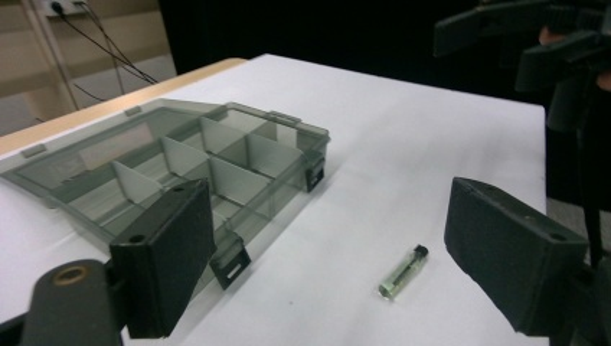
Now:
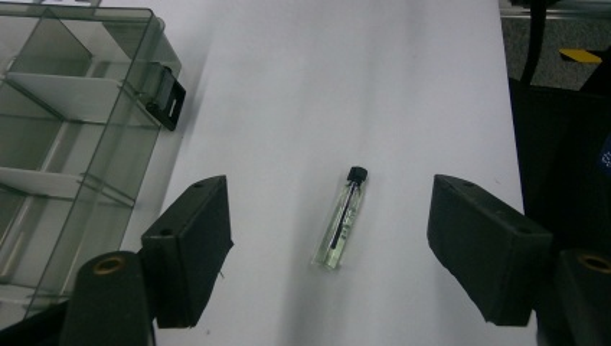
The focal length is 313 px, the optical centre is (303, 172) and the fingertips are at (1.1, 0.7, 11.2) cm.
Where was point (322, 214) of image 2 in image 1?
[390, 266]
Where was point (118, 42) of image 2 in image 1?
[297, 142]
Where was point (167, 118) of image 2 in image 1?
[311, 184]
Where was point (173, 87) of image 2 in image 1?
[320, 170]
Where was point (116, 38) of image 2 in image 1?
[297, 139]
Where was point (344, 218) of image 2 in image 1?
[405, 272]
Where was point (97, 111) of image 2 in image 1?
[275, 167]
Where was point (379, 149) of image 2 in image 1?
[440, 244]
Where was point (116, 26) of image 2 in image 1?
[302, 134]
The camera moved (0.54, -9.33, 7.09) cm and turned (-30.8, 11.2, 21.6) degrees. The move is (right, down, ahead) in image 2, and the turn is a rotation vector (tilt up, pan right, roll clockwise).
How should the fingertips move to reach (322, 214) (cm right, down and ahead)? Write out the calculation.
In image 1: (390, 266)
Lens distortion: small
With the camera's turn undone = (390, 266) rotated by (30.8, -11.2, -21.6) degrees = (323, 70)
Shift in y = 70 - 214 = -144 px
Pixels from centre = 70 - 172 = -102 px
Depth = (focal length × move down - pixels from centre × move ahead) / shift = (313 × (-9.33) - (-102) × 7.09) / (-144) = (-2920.29 - (-723.18)) / (-144) = -2197.11 / (-144) = 15.3 cm
Right of the camera = (x - centre x) × depth / focal length = (322 - 303) × 15.3 / 313 = 0.9 cm
Down from the camera = (y - centre y) × depth / focal length = (214 - 172) × 15.3 / 313 = 2.1 cm
Offset = (right, down, depth) - fingertips = (0.9, 2.1, 15.3) - (1.1, 0.7, 11.2) = (-0.2, 1.4, 4.1) cm
Between the fingers? no
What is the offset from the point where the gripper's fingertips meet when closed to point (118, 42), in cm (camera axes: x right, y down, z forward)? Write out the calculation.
In image 1: (297, 142)
Lens distortion: small
With the camera's turn undone = (297, 142) rotated by (30.8, -11.2, -21.6) degrees = (175, -38)
Shift in y = -38 - 42 = -80 px
Pixels from centre = -38 - 172 = -210 px
Depth = (focal length × move down - pixels from centre × move ahead) / shift = (313 × (-9.33) - (-210) × 7.09) / (-80) = (-2920.29 - (-1488.9)) / (-80) = -1431.39 / (-80) = 17.9 cm
Right of the camera = (x - centre x) × depth / focal length = (118 - 303) × 17.9 / 313 = -10.6 cm
Down from the camera = (y - centre y) × depth / focal length = (42 - 172) × 17.9 / 313 = -7.4 cm
Offset = (right, down, depth) - fingertips = (-10.6, -7.4, 17.9) - (1.1, 0.7, 11.2) = (-11.7, -8.1, 6.7) cm
Between the fingers? no
